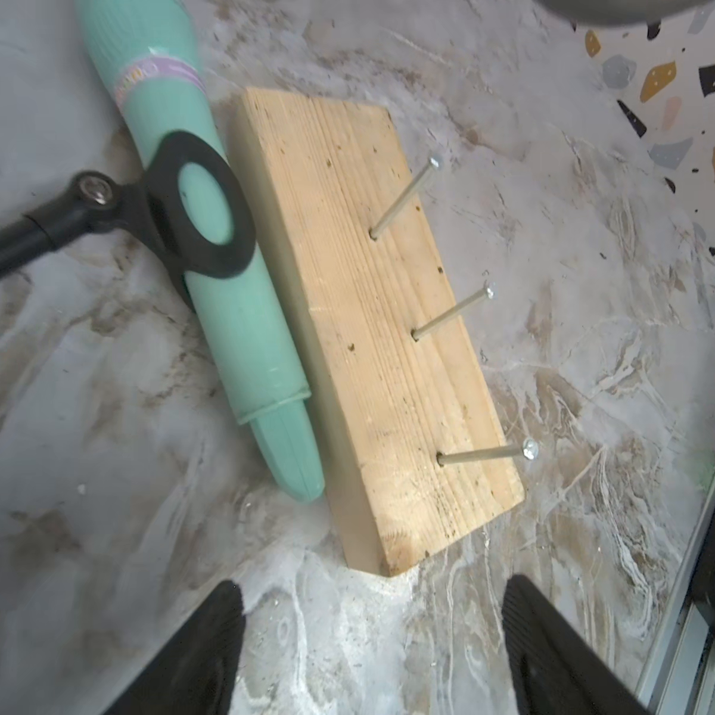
> Figure out the distance from the fingertips to the nail at (388, 217).
[A] 21.8 centimetres
[B] 14.5 centimetres
B
> Figure out the distance from the fingertips to the wooden block at (400, 403).
[A] 2.9 centimetres
[B] 8.5 centimetres
[C] 1.7 centimetres
[D] 5.0 centimetres
B
